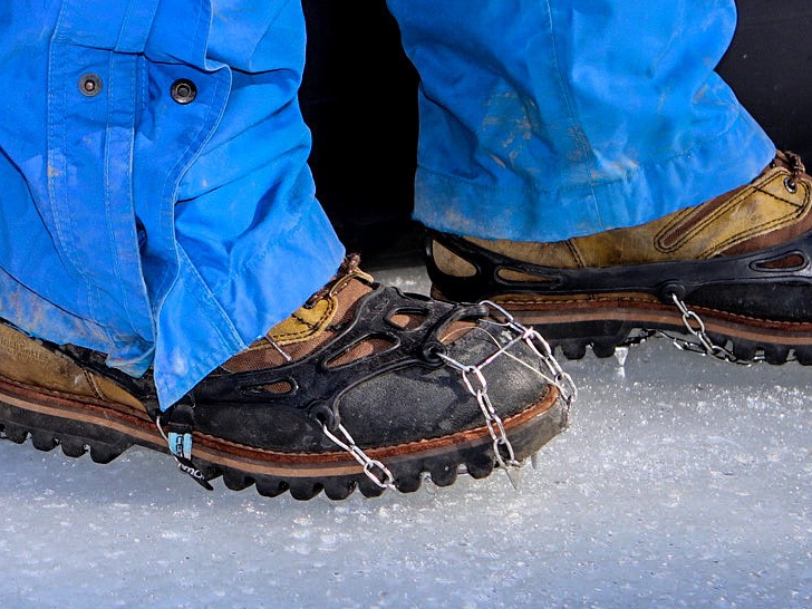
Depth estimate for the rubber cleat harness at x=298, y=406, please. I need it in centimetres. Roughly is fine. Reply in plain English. Relative to the camera, the rubber cleat harness at x=298, y=406 sits at a depth of 152 centimetres.
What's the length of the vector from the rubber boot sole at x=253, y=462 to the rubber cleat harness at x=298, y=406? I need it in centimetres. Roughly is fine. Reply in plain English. Measured in 3D, the distance from the rubber boot sole at x=253, y=462 to the rubber cleat harness at x=298, y=406 is 4 centimetres.
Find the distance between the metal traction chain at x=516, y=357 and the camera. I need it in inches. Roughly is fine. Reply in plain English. Along the camera's viewing axis, the metal traction chain at x=516, y=357 is 61 inches out.
